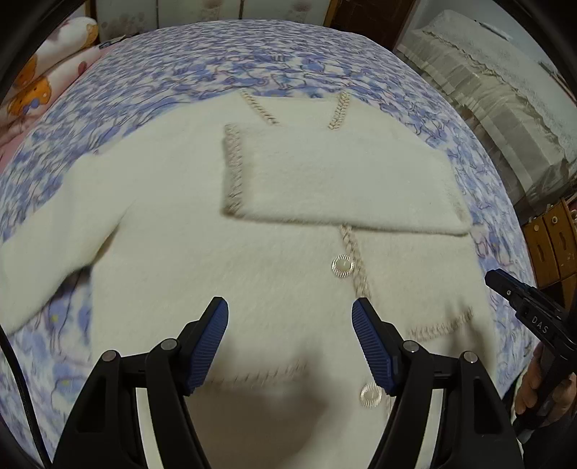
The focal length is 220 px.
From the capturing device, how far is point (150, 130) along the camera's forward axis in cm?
26.2

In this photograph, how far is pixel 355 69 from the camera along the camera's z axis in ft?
1.584

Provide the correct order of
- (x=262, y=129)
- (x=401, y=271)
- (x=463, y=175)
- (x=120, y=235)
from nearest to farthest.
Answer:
(x=120, y=235)
(x=401, y=271)
(x=262, y=129)
(x=463, y=175)

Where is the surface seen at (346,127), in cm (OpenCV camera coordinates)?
(9.7, -19.3, 32.2)

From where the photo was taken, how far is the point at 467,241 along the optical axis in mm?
286

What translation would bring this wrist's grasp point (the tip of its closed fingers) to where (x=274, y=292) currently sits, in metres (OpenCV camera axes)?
(-0.012, 0.010, 0.074)

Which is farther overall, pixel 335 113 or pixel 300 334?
pixel 335 113

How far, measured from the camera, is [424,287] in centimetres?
23.7

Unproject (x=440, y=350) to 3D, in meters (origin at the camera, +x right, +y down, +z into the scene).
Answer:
(0.188, 0.131, 0.203)

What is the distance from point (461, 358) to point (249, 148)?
29.7cm

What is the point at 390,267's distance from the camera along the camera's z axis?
24.0 centimetres

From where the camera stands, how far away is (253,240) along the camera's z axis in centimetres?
22.2

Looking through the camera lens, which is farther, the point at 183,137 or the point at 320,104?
the point at 320,104

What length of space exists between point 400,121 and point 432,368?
485 mm

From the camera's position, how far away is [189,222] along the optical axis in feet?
0.713

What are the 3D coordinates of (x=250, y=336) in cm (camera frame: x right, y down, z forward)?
(-3.3, 8.2, 18.5)

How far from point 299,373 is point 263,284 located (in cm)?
9.0

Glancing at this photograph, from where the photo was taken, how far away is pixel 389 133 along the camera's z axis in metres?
0.338

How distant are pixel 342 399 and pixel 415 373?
14.6cm

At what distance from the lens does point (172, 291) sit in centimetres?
18.8

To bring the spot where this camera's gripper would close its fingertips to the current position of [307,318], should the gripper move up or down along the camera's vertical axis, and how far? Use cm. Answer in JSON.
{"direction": "down", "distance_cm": 3.4}

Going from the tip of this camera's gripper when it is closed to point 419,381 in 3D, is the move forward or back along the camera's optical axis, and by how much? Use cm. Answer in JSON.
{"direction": "back", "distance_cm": 7.4}

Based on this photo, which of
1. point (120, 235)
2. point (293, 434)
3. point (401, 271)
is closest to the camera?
point (293, 434)

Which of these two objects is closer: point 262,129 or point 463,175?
point 262,129

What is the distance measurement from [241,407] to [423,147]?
0.490 meters

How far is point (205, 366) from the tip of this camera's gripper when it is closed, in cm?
6.6

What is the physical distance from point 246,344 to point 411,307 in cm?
18.6
